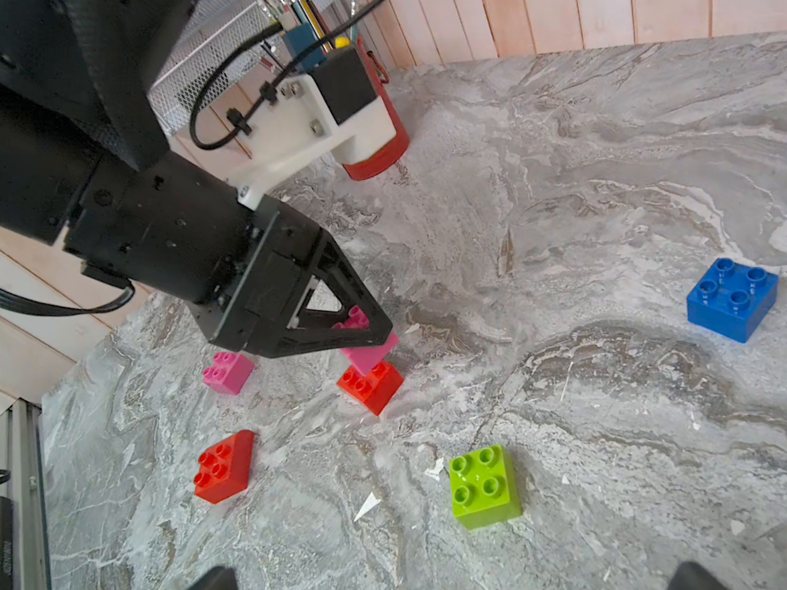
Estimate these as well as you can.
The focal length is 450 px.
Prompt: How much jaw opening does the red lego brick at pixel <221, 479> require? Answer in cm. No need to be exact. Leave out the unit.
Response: 4

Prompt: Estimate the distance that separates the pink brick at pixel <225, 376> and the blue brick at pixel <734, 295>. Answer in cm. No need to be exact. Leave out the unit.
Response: 40

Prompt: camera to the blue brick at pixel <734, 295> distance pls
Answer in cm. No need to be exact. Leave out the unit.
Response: 24

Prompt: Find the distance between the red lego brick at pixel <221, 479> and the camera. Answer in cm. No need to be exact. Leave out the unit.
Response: 33

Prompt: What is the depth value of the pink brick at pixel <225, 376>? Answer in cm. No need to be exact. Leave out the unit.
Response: 41

